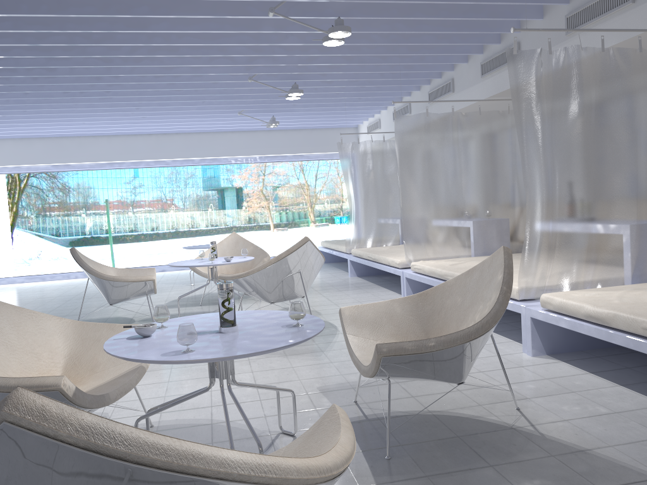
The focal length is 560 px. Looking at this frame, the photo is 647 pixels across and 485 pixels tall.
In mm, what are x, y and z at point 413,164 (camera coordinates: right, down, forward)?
(893, -774, 5556)

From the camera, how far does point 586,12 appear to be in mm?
4174

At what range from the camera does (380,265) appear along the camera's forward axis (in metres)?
6.32

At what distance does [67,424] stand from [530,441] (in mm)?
1955

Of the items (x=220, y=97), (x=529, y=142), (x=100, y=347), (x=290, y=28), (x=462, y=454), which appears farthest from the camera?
(x=220, y=97)

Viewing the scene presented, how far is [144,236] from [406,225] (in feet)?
24.7

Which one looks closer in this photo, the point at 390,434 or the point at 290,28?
the point at 390,434

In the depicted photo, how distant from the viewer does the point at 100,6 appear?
4018 mm

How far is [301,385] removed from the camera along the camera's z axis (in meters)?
3.12

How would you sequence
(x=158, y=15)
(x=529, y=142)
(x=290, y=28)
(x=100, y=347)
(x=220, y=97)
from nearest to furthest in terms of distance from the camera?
(x=100, y=347) < (x=529, y=142) < (x=158, y=15) < (x=290, y=28) < (x=220, y=97)

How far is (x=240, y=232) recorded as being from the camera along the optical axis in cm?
1198

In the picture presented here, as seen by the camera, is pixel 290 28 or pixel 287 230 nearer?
pixel 290 28

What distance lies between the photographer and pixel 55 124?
8508 mm

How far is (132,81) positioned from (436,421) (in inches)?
200

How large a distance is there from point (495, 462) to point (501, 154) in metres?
4.23

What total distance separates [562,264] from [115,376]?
265cm

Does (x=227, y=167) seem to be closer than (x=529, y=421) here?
No

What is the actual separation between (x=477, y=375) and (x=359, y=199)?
485cm

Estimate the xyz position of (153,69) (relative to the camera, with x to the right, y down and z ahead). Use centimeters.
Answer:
(-175, -178, 577)

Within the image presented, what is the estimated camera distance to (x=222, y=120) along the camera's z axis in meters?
9.01

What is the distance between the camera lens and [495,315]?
84.9 inches

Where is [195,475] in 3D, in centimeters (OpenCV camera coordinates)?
(-20, 36, 86)

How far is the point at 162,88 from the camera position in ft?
21.2
